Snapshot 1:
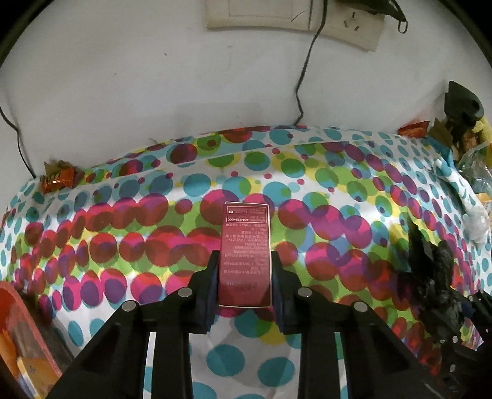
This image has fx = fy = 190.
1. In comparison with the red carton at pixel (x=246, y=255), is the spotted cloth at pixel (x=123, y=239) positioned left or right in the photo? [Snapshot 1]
left
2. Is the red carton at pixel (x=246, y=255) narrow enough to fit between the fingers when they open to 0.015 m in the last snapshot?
no
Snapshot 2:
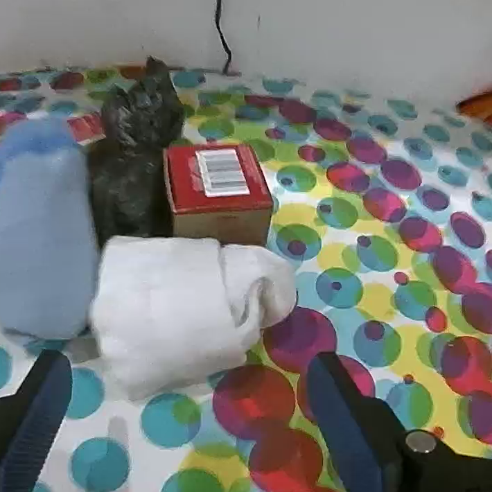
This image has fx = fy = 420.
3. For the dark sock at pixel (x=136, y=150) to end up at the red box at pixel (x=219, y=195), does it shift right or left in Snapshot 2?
right
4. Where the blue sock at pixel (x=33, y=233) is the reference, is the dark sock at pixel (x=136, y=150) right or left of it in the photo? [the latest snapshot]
right
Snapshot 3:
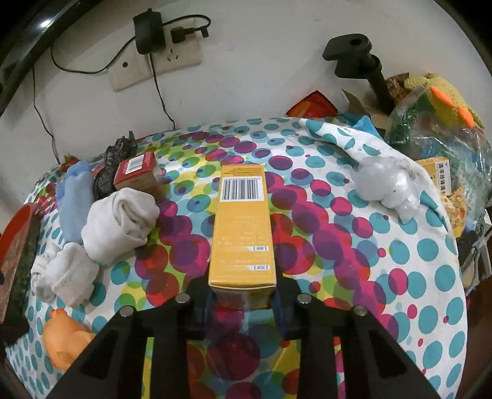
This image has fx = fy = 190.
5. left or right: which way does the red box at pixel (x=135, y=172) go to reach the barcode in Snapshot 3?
right
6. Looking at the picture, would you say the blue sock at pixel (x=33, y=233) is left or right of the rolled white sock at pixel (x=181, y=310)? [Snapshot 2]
left
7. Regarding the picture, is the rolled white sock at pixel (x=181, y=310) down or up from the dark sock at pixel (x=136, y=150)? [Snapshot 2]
down
